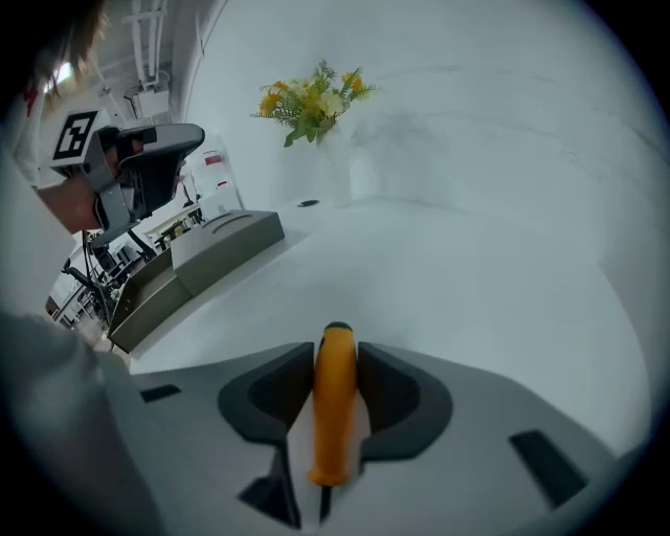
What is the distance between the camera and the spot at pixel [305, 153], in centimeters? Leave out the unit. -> 48.0
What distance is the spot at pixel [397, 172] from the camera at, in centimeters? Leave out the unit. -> 33.5
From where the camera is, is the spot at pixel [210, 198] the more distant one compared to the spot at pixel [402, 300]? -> Yep.
